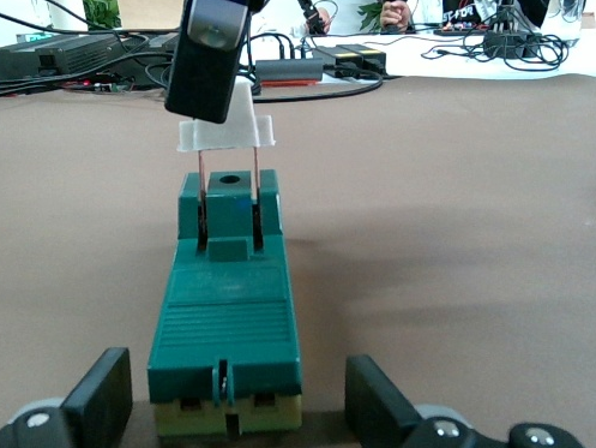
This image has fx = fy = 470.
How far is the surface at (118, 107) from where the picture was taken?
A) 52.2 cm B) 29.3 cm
A)
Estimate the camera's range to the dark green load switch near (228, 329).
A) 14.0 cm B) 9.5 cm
A)
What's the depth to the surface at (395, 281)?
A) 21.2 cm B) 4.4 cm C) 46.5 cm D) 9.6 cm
A)
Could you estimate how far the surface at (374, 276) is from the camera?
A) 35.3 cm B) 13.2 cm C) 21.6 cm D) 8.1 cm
C)
